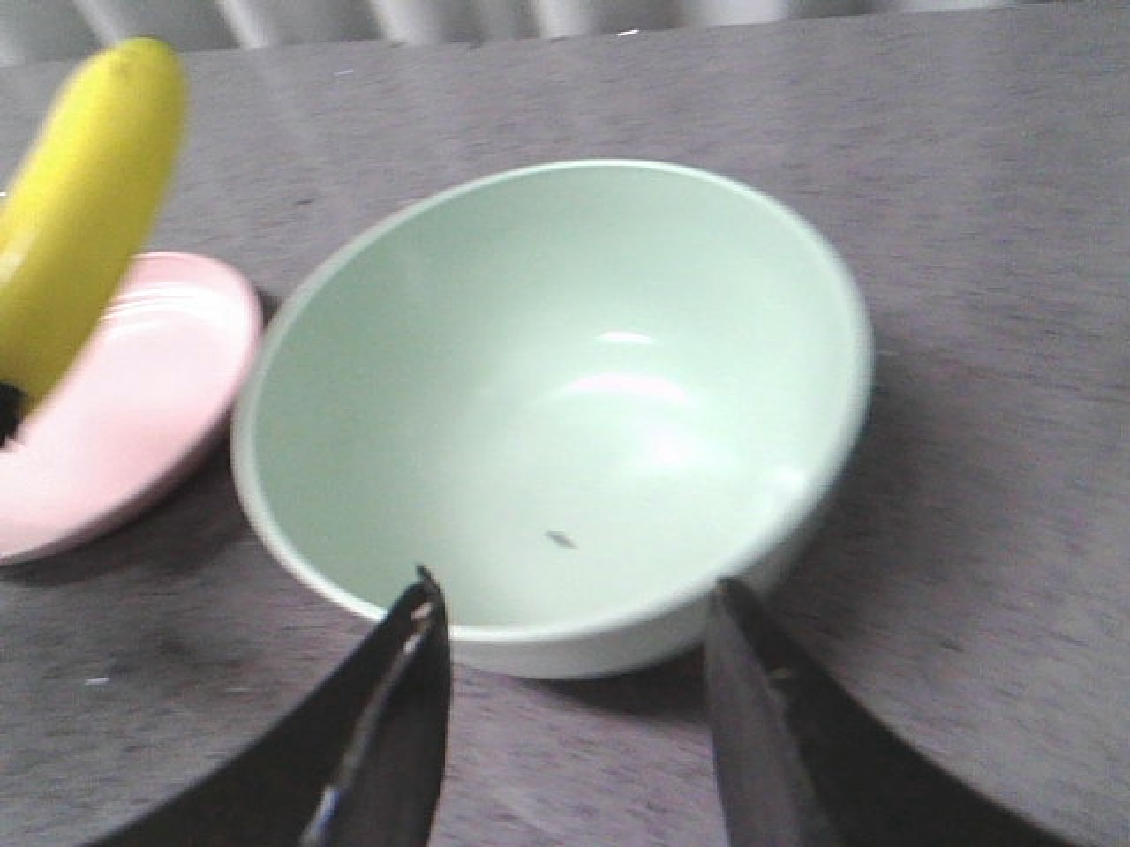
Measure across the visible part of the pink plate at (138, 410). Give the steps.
True size ≈ 17.2 cm
Edges: (29, 560), (233, 270)
Size in the image = √((233 − 29)² + (560 − 270)²) = 355 px
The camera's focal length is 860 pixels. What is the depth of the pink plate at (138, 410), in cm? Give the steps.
Distance from the camera = focal length × true size ÷ size in the image = 860 × 17.2 ÷ 355 = 41.7 cm
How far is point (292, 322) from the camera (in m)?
0.31
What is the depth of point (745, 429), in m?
0.32
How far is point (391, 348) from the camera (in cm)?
33.6
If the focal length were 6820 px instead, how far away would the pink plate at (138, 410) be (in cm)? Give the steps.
Distance from the camera = focal length × true size ÷ size in the image = 6820 × 17.2 ÷ 355 = 330.4 cm
